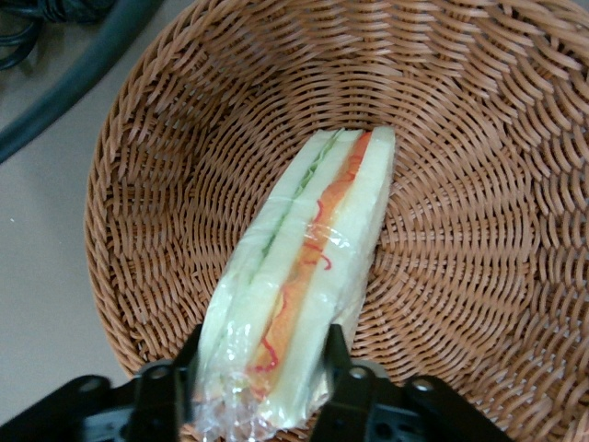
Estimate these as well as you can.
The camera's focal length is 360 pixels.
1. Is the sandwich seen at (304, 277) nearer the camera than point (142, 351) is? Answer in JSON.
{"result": true}
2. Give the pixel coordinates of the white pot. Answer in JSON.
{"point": null}
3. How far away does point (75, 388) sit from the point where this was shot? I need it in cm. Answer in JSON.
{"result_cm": 10.3}
